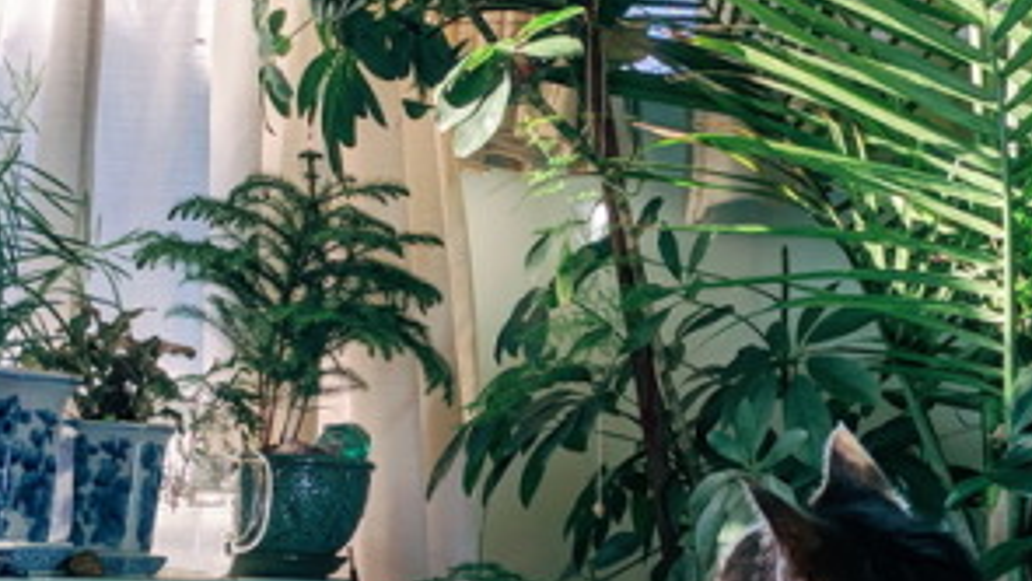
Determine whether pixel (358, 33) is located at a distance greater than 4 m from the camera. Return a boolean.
false
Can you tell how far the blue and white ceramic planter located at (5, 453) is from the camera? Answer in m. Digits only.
1.69
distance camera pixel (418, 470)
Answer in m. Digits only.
2.35
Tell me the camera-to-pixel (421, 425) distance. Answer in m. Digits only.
2.38
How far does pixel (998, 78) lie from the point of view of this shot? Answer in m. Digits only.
1.76
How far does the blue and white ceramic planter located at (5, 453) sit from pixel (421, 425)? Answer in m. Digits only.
0.72
